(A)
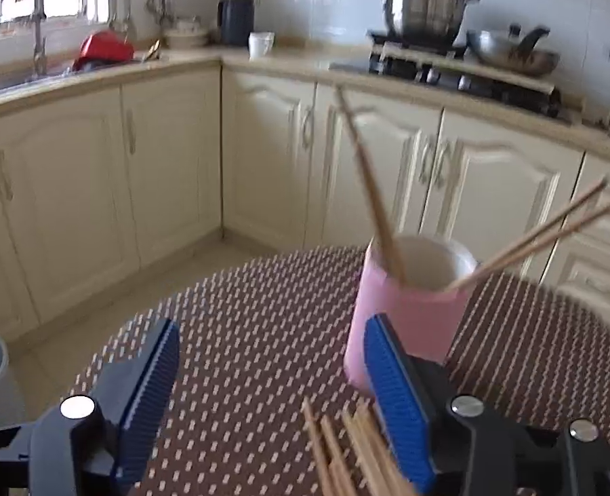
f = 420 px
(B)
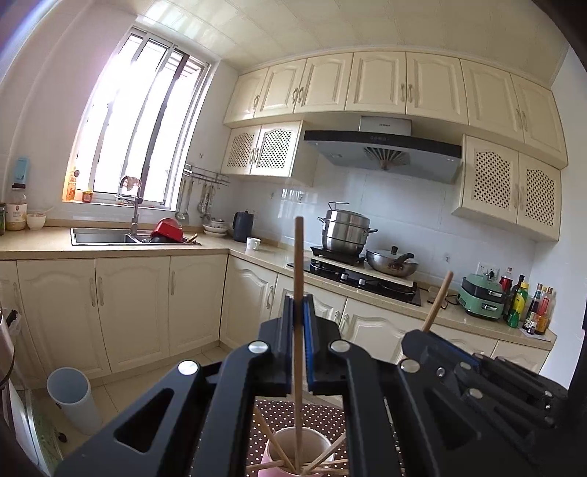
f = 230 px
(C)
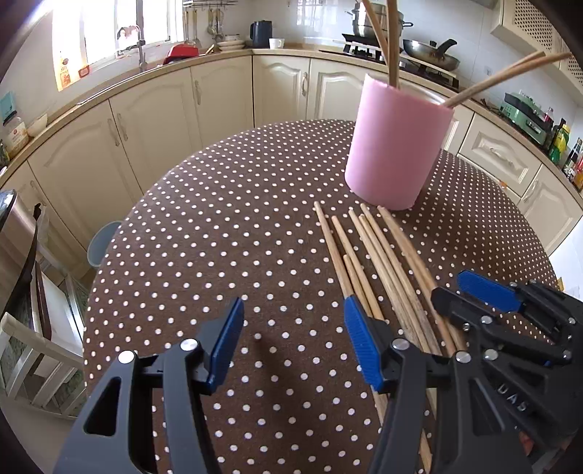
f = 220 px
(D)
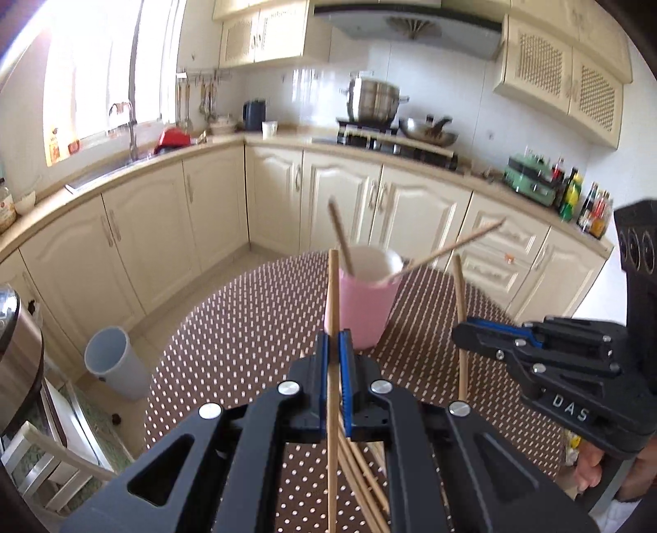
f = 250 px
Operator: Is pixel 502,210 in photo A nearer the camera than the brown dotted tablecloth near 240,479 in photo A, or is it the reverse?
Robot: the brown dotted tablecloth near 240,479 in photo A
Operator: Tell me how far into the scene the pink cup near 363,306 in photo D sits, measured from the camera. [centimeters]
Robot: 27 centimeters
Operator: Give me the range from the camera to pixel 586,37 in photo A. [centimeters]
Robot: 114 centimeters
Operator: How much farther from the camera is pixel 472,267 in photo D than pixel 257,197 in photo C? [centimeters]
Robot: 88 centimeters
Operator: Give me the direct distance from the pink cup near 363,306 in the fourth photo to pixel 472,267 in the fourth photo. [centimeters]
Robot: 104 centimeters
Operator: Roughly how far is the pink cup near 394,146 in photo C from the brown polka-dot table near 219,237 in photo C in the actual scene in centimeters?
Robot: 16 centimeters
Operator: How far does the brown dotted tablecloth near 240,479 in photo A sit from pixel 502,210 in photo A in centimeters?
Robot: 105 centimeters
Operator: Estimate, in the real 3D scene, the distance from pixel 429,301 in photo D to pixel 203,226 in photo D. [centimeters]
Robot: 124 centimeters
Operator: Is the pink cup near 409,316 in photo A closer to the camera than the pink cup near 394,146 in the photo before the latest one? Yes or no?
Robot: no
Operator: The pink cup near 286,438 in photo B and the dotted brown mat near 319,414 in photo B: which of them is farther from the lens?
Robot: the dotted brown mat
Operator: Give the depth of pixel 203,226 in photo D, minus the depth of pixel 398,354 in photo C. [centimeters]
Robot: 117 centimeters
